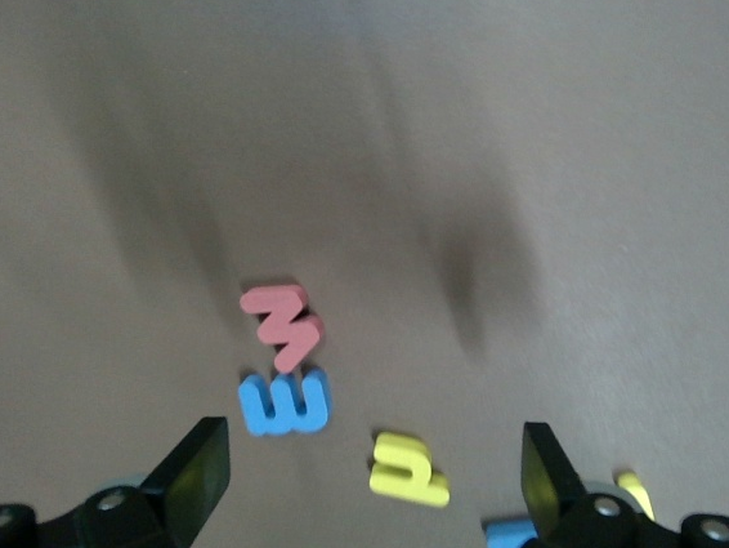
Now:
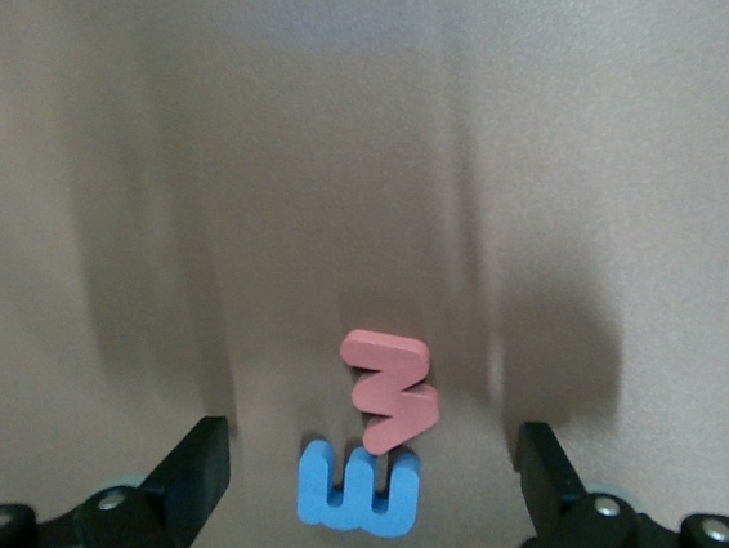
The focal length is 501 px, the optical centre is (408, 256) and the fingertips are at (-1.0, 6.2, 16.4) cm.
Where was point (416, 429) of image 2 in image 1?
[307, 348]
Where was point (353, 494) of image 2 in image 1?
[281, 406]
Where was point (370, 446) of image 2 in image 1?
[281, 368]
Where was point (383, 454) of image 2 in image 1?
[292, 371]
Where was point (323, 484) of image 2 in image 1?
[259, 404]
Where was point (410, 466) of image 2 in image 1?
[314, 376]
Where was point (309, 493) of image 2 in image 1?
[252, 413]
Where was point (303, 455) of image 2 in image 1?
[239, 385]
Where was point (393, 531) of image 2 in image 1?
[315, 426]
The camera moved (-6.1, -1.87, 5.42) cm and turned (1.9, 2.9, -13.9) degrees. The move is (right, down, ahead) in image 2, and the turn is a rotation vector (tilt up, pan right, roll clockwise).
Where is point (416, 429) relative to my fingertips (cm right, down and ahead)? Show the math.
In image 1: (307, 348)
Lens distortion: small
Corrected for the turn = (307, 348) rotated by (-1.9, -2.9, 13.9) degrees = (258, 336)
Disparity in x = 258 - 416 = -158 px
Pixels from centre = 258 - 408 = -150 px
Depth = (focal length × move right - pixels from centre × move ahead) / disparity = (501 × (-6.1) - (-150) × 5.42) / (-158) = (-3056.1 - (-813)) / (-158) = -2243.1 / (-158) = 14.2 cm
Right of the camera = (x - centre x) × depth / focal length = (416 - 408) × 14.2 / 501 = 0.2 cm
Down from the camera = (y - centre y) × depth / focal length = (429 - 256) × 14.2 / 501 = 4.9 cm
From the fingertips = (right, down, depth) - fingertips = (0.2, 4.9, 14.2) - (-1.0, 6.2, 16.4) = (1.2, -1.3, -2.2) cm
Between the fingers? maybe
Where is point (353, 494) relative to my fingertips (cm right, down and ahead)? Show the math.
In image 1: (281, 406)
Lens distortion: small
Corrected for the turn = (281, 406) rotated by (-1.9, -2.9, 13.9) degrees = (217, 388)
Disparity in x = 217 - 353 = -136 px
Pixels from centre = 217 - 408 = -191 px
Depth = (focal length × move right - pixels from centre × move ahead) / disparity = (501 × (-6.1) - (-191) × 5.42) / (-136) = (-3056.1 - (-1035.22)) / (-136) = -2020.88 / (-136) = 14.9 cm
Right of the camera = (x - centre x) × depth / focal length = (353 - 408) × 14.9 / 501 = -1.6 cm
Down from the camera = (y - centre y) × depth / focal length = (494 - 256) × 14.9 / 501 = 7.1 cm
From the fingertips = (right, down, depth) - fingertips = (-1.6, 7.1, 14.9) - (-1.0, 6.2, 16.4) = (-0.6, 0.9, -1.5) cm
Between the fingers? yes
